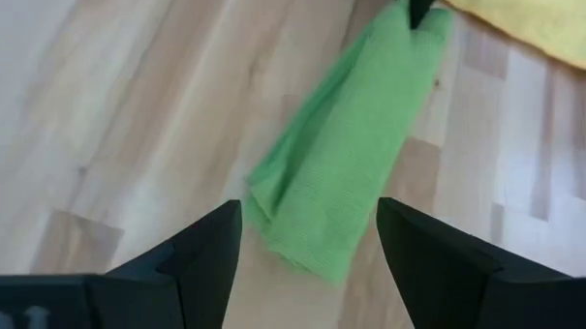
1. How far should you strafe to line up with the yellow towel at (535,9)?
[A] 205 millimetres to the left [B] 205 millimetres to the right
B
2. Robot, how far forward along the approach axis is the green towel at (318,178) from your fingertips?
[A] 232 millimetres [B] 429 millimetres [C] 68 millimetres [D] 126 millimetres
C
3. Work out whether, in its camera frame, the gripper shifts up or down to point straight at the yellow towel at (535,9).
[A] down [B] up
B
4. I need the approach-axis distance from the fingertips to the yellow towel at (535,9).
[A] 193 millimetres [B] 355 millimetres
A
